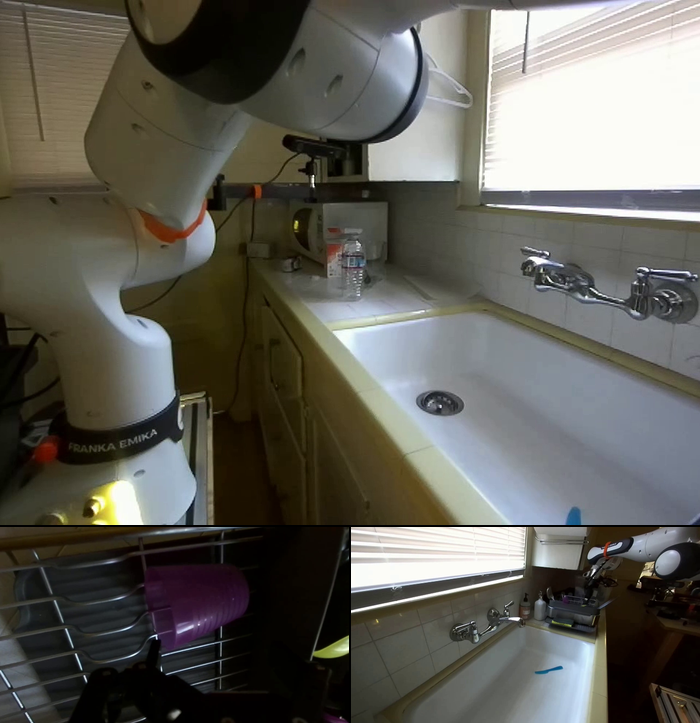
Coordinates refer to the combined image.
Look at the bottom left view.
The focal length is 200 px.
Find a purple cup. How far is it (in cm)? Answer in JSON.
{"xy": [201, 598], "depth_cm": 16.1}
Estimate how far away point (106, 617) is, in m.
0.22
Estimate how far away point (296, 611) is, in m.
0.18
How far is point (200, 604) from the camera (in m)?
0.16
